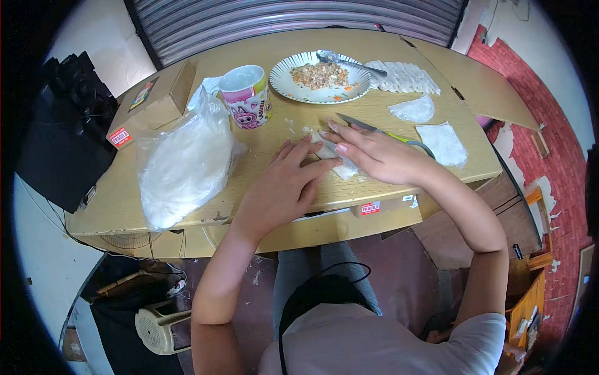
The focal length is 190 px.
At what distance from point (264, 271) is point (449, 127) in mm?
1265

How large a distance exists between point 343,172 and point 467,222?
0.219 metres

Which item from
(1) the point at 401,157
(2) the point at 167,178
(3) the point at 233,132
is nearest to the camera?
(1) the point at 401,157

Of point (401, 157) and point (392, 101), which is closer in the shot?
point (401, 157)

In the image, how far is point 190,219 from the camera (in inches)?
10.46

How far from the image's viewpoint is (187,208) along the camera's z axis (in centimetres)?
26.0

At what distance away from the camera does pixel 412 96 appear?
0.366m

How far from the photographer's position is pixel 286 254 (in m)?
0.732

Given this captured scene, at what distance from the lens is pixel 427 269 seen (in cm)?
113.5

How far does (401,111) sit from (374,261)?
1.131 meters

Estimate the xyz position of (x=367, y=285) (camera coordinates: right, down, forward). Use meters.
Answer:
(0.198, 0.312, 0.566)

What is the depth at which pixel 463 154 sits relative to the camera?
303 mm

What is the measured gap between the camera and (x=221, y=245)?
24.6 cm

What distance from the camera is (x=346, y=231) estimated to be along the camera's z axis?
0.732m

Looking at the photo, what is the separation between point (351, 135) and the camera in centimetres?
26.1

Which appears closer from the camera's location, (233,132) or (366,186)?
(366,186)

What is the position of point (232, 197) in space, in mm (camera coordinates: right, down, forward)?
(-118, 8, 284)

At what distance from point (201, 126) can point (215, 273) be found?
27.2 cm

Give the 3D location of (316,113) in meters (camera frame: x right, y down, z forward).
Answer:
(0.016, -0.148, 0.341)

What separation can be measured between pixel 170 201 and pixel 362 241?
124.6 cm

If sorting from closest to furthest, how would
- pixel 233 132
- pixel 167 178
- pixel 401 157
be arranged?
pixel 401 157, pixel 167 178, pixel 233 132

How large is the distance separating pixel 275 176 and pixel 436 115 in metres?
0.392
